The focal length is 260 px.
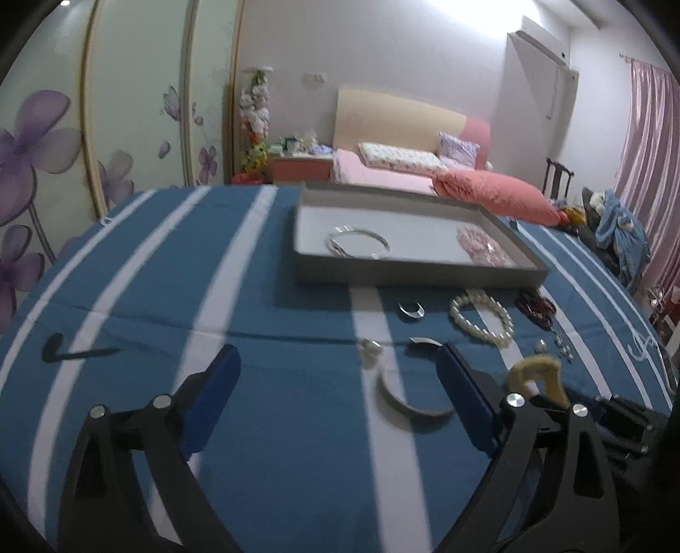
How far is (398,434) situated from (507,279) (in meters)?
0.222

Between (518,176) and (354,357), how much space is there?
307.3cm

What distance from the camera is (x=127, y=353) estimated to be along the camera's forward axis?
0.148 meters

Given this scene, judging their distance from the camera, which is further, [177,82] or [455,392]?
[177,82]

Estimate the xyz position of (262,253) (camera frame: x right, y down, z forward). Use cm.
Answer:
(-8.3, -2.6, 27.4)

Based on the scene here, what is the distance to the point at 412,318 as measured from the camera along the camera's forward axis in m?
0.221

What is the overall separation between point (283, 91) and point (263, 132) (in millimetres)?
404

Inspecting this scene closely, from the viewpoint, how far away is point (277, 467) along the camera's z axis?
0.115 metres

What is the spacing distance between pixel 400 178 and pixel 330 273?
1.568 m

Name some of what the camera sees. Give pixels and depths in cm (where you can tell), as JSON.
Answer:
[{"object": "cloth-covered table", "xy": [128, 298], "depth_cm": 19.2}, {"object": "silver cuff bracelet", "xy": [408, 400]}, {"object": "floral wardrobe", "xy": [63, 149]}]

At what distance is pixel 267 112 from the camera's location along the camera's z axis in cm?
170.8

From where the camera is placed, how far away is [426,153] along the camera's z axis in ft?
6.483

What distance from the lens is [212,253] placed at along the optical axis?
264 mm

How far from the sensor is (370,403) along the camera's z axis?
15.5 cm

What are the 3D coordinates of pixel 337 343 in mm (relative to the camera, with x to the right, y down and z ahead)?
(-2, 49, 192)

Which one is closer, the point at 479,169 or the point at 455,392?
the point at 455,392

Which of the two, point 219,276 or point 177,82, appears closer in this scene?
point 219,276

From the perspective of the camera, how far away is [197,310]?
0.647 feet
